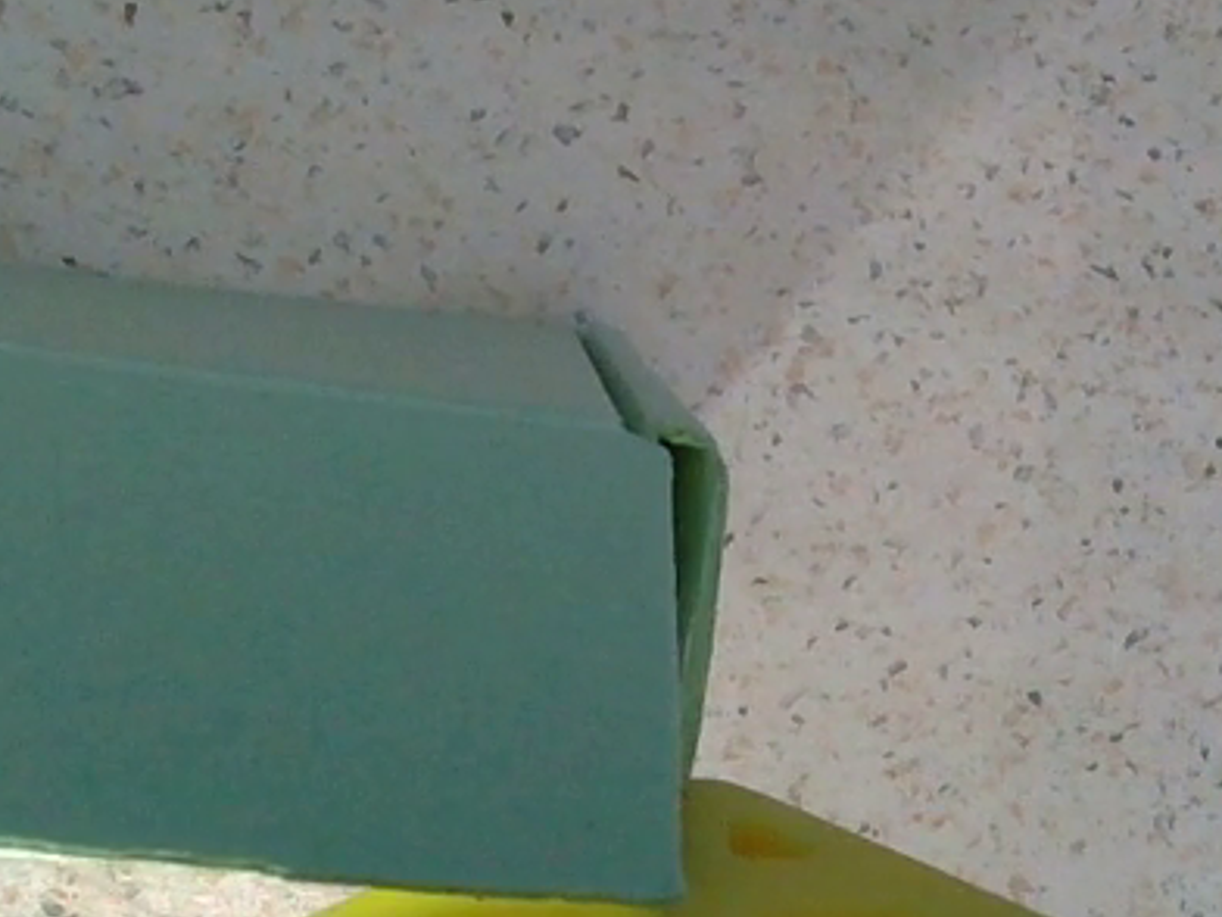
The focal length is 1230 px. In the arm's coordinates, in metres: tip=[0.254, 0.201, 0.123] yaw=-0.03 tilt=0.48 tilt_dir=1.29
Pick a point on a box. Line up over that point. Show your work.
Box: pixel (38, 559)
Going straight down, the gripper lands at: (576, 603)
Offset right in the picture ~ -0.045 m
Offset up in the picture ~ 0.023 m
Picture right, in the arm's axes = (cos(yaw), sin(yaw)) = (cos(-0.03), sin(-0.03)) = (1.000, -0.030)
Picture up, in the arm's axes = (-sin(yaw), cos(yaw)) = (0.030, 1.000)
Move = offset right * picture right + offset up * picture up = -0.045 * (1.000, -0.030) + 0.023 * (0.030, 1.000) = (-0.044, 0.024) m
New position = tip + move = (0.254, 0.201) + (-0.044, 0.024) = (0.210, 0.225) m
Distance to move = sqrt((-0.044)**2 + 0.024**2) = 0.050 m
Lined up already (within 0.02 m)? 0.050 >= 0.02, so no
